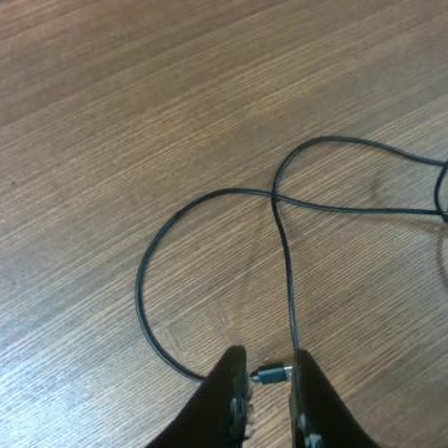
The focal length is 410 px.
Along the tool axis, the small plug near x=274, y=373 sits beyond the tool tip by 12.4 centimeters.
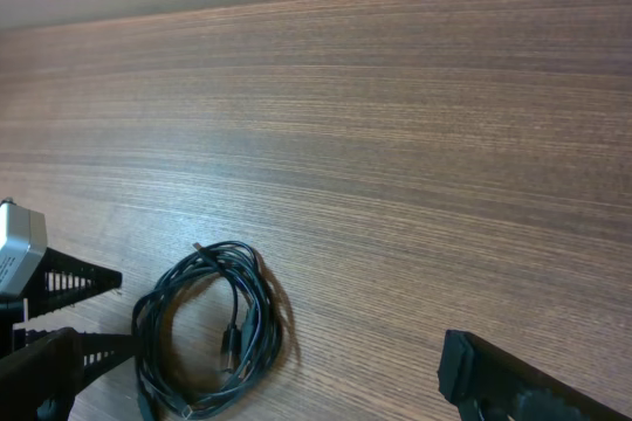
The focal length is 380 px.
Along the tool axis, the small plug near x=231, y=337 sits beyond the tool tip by 14.3 centimeters.
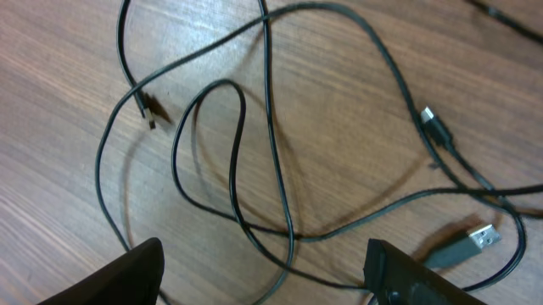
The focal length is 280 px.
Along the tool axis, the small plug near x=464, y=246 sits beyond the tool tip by 5.4 centimeters.
